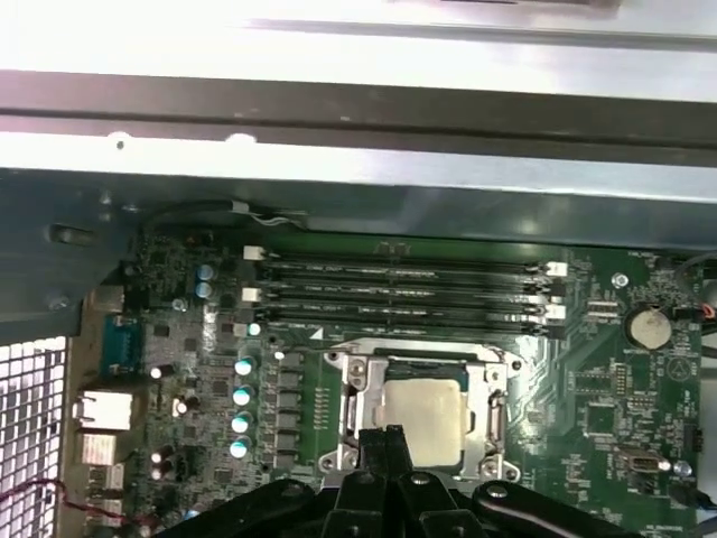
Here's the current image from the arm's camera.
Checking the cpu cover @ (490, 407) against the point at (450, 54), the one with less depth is the cpu cover @ (490, 407).
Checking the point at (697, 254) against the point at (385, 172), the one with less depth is the point at (385, 172).
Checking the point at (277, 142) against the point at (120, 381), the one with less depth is the point at (277, 142).
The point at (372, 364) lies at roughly 22.1cm from the camera.
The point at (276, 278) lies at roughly 22.8cm from the camera.
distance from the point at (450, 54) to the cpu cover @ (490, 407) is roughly 19.9cm
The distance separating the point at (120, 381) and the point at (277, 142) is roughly 18.2cm.
